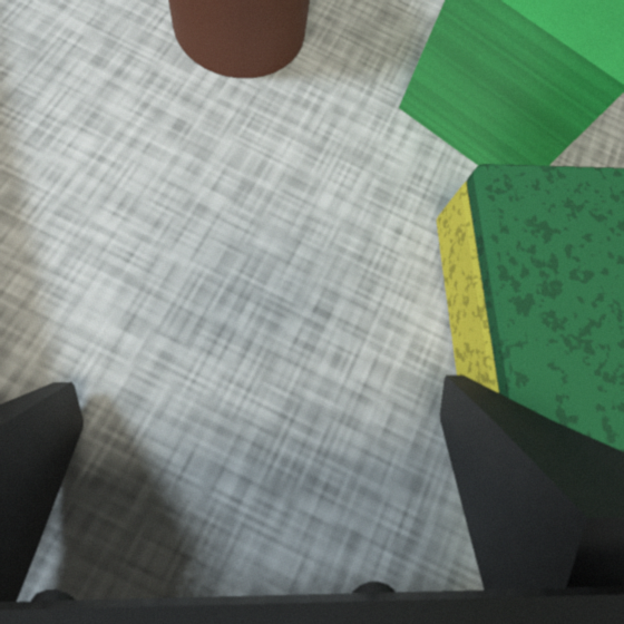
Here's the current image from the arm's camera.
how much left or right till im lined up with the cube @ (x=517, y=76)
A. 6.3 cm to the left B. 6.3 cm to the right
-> B
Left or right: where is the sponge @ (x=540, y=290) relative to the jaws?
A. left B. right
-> B
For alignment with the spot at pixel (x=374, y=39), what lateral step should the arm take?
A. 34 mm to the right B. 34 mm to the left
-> A
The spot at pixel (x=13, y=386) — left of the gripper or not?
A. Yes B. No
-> A
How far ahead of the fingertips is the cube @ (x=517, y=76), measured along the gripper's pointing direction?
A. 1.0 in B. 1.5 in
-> B
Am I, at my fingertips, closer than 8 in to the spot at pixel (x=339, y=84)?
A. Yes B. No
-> A
